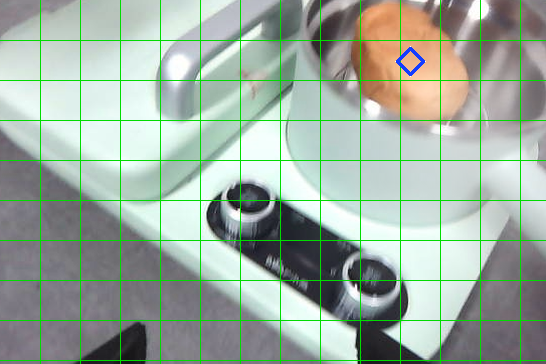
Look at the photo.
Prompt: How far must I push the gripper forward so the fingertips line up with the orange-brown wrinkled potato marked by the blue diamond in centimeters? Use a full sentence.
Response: Looking down the gripper's axis, the fingertips are behind the orange-brown wrinkled potato marked by the blue diamond by 17.9 centimetres.

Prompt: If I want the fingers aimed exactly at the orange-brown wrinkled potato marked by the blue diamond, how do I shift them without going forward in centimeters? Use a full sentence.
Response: Pointing the fingers straight at the orange-brown wrinkled potato marked by the blue diamond calls for a shift of 9.2 centimetres right and 6.7 centimetres up.

